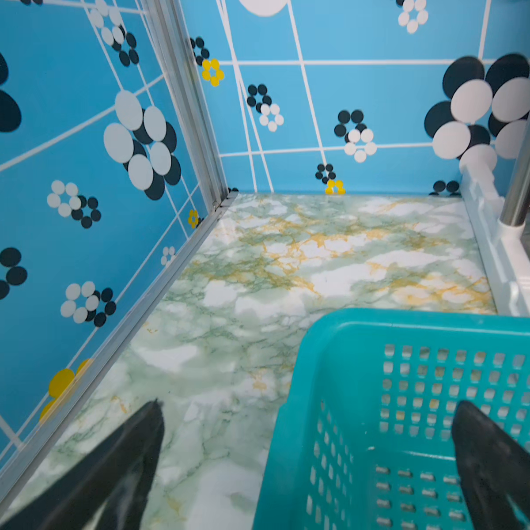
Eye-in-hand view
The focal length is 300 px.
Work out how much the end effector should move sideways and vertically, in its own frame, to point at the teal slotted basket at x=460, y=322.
Go 97 millimetres right and 30 millimetres down.

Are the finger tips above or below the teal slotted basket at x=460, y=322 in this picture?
In the picture, the finger tips are below the teal slotted basket at x=460, y=322.

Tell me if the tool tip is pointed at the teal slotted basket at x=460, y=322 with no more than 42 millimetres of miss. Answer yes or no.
no

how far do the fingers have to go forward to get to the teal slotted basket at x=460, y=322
The teal slotted basket at x=460, y=322: 80 millimetres.

